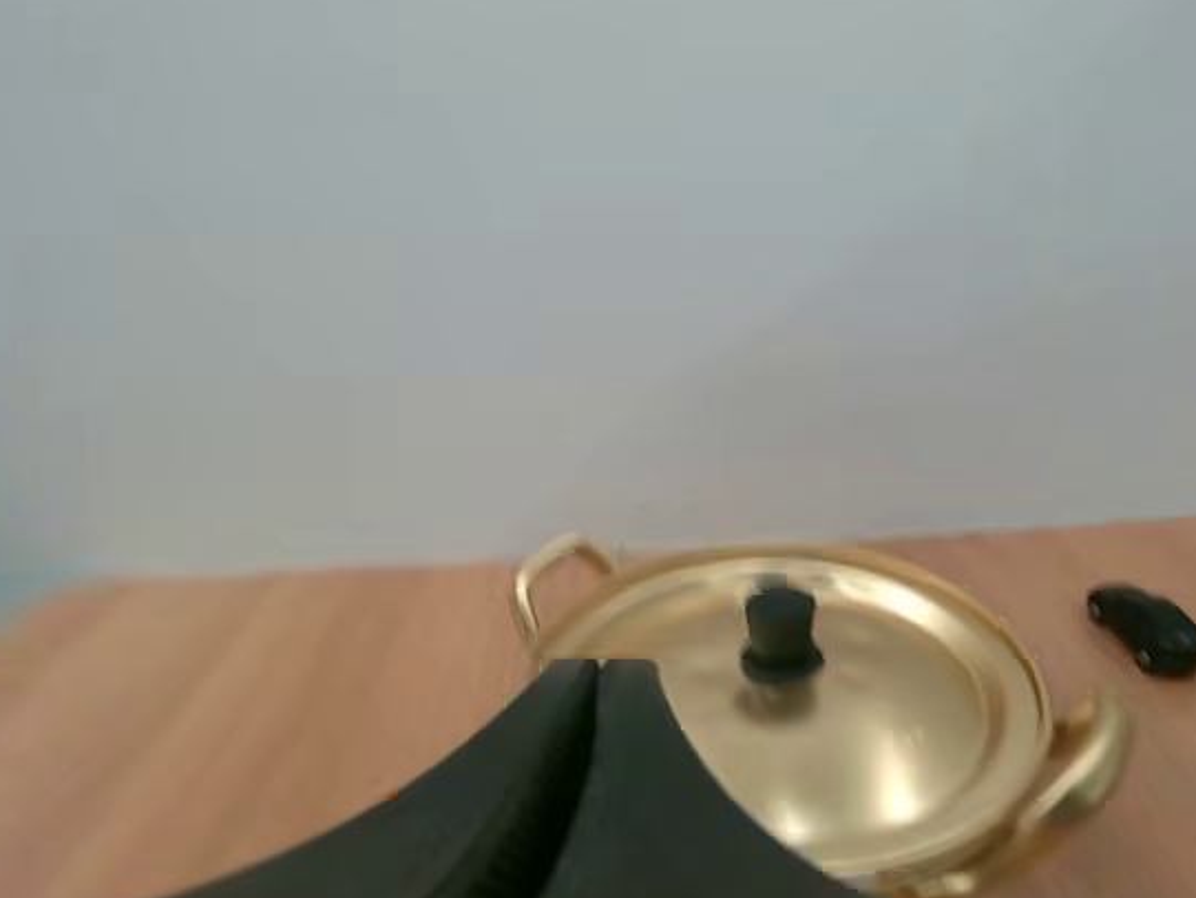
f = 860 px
The actual distance between the car at (1150, 627) and the pot at (858, 715) is close to 20.8cm.
Between the pot and the car, the lens is nearest to the pot.
Lengthwise, the car comes in at around 6.0cm.
